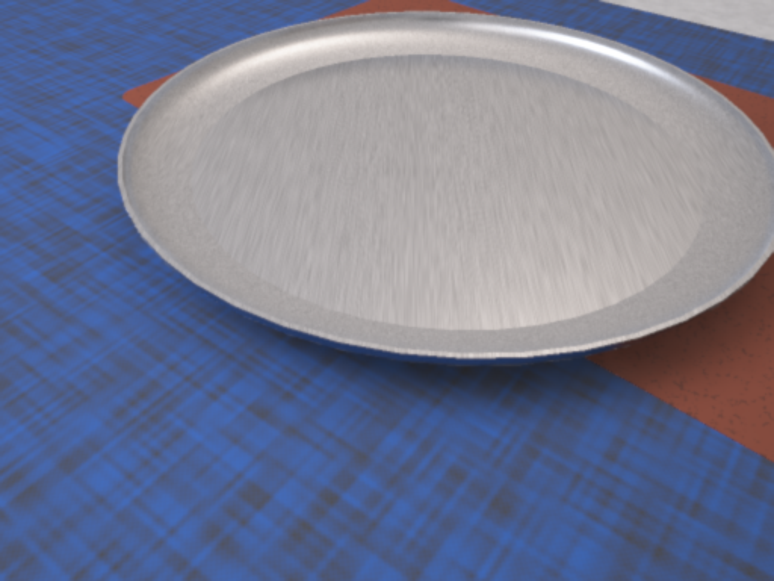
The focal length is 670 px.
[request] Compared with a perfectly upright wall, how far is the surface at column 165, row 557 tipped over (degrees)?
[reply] 90°
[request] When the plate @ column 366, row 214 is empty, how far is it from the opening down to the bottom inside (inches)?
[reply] 0.5 inches
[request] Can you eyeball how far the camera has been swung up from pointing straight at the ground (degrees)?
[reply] 48°
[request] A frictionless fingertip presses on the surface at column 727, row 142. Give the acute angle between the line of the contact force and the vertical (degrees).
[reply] 29°
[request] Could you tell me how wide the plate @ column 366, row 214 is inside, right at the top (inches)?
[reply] 9.3 inches
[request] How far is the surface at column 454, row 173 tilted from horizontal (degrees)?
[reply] 0°
